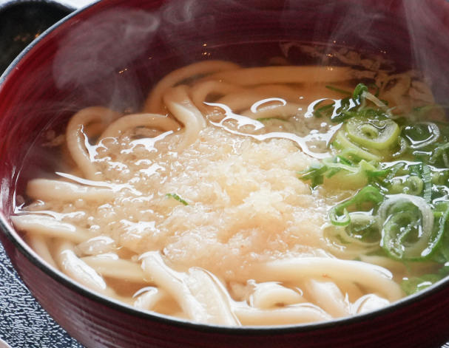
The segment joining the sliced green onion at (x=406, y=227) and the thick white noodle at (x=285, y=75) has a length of 3.3 inches.
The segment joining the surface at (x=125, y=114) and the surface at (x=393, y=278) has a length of 4.6 inches.
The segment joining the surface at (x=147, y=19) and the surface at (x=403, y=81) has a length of 3.9 inches.
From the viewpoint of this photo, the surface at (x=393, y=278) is 8.8 inches away.
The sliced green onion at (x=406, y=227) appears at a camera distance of 9.0 inches.
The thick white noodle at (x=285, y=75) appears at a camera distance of 11.2 inches.
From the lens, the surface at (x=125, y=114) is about 10.8 inches away.
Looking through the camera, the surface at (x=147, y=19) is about 10.6 inches away.
